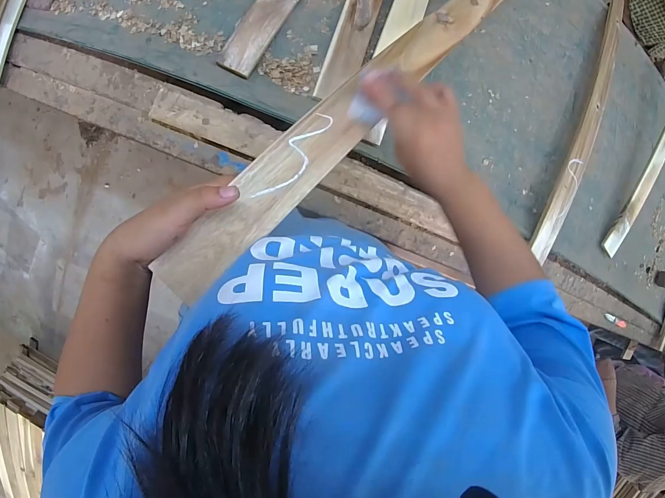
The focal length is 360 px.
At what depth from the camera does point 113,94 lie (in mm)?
448

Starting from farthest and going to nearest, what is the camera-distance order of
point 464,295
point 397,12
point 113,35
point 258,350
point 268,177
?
point 397,12 → point 113,35 → point 268,177 → point 464,295 → point 258,350

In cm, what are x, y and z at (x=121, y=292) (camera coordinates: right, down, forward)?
(-18.3, 4.2, 27.2)

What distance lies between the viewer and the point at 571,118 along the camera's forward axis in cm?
64.8

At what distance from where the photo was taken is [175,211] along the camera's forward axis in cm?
26.2

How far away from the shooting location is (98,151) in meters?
1.055

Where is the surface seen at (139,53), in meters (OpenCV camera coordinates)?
(-0.297, -0.294, 0.427)

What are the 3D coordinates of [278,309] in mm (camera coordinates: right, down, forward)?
(-34, 39, 222)

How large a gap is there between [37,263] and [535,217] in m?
1.673

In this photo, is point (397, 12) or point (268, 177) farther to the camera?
point (397, 12)

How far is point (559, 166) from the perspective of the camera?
0.653 meters

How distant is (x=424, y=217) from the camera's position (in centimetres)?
58.0

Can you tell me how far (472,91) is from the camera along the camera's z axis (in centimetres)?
57.5

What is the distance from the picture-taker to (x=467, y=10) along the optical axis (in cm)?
43.0

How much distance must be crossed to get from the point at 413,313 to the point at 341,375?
7.9cm

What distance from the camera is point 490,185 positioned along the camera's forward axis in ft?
2.010

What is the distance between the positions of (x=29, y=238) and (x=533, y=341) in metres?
1.579

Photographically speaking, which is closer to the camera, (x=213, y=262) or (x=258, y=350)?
(x=258, y=350)

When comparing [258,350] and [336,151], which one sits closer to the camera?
[258,350]

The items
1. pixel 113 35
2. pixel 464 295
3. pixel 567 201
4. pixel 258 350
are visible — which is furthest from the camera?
pixel 567 201

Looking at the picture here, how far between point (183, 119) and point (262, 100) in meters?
0.122

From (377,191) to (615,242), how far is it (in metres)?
0.682

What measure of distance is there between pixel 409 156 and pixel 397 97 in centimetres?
6.0
